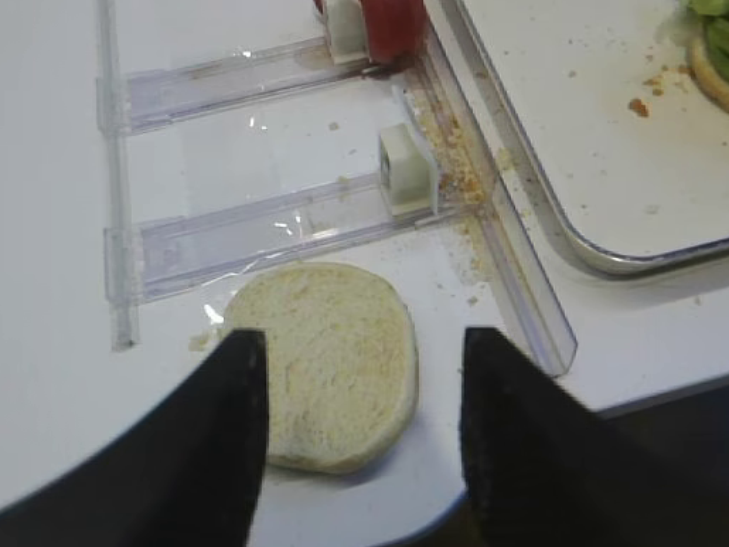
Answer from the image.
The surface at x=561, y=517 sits 7.1 cm from the camera.
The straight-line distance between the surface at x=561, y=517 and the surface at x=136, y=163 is 32.6 cm.
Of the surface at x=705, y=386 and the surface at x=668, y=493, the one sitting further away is the surface at x=705, y=386.
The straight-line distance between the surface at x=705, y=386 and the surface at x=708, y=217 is 7.8 cm.
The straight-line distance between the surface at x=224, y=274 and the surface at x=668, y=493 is 26.8 cm.
